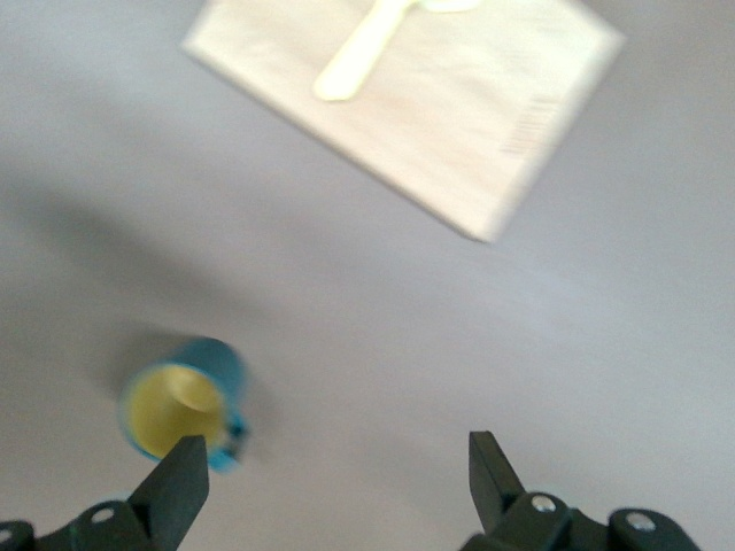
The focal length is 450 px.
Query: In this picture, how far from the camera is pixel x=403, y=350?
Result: 45.1 cm
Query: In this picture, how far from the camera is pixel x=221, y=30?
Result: 39.1 cm
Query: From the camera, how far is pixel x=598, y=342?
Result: 47.1 cm
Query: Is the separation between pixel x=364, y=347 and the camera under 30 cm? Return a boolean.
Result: false
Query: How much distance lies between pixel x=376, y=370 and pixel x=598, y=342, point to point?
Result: 24.0 cm
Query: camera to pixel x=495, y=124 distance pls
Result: 42.2 cm
